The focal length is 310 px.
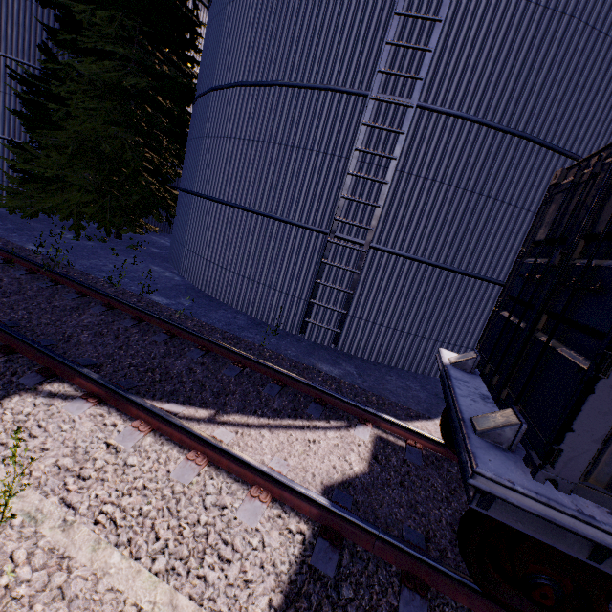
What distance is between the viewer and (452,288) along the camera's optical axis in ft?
24.5

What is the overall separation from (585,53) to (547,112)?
1.25 m

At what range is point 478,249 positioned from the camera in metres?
7.23

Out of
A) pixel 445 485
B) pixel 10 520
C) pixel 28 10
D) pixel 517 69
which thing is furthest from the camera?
pixel 28 10

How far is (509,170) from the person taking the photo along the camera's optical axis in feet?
22.3

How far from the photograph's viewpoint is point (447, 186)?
6887mm

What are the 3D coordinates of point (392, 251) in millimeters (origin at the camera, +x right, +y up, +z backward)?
(2063, 1310, -7293)

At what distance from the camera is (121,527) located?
101 inches

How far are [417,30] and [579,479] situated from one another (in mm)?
8114

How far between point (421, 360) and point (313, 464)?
5176 millimetres

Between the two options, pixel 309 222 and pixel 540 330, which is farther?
pixel 309 222

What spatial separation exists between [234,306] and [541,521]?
790cm

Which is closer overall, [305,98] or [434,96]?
[434,96]

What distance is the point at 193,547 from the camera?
2545 millimetres

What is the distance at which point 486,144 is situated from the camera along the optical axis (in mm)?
6664

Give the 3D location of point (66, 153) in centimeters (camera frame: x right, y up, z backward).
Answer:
(-774, 493, -989)

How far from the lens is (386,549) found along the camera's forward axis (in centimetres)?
281

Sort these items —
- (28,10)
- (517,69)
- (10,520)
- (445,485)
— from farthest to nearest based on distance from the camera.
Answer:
(28,10) → (517,69) → (445,485) → (10,520)

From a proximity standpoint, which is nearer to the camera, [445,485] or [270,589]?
[270,589]

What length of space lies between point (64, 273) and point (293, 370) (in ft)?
20.2

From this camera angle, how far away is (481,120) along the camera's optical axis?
6504 millimetres

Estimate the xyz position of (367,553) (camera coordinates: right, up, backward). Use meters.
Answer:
(0.57, -2.28, -2.82)

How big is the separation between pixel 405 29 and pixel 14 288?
9456mm
